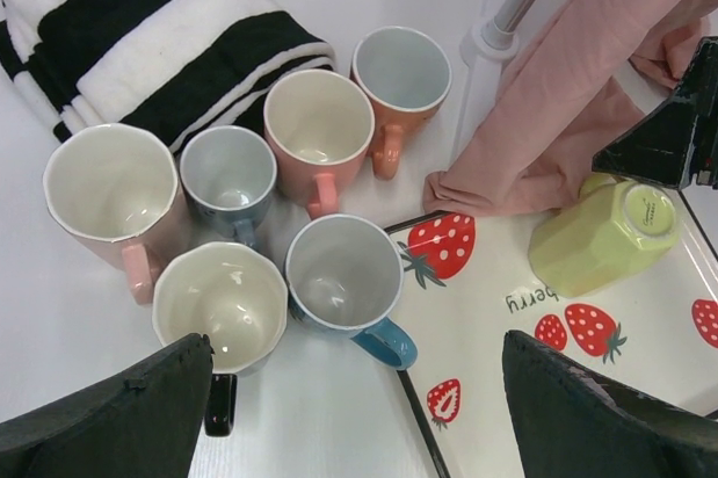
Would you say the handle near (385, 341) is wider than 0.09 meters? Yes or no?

no

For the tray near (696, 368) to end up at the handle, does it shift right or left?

left

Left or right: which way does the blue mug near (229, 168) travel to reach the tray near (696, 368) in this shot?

right

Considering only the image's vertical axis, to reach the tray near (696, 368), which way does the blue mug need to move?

down

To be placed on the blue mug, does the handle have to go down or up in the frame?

up

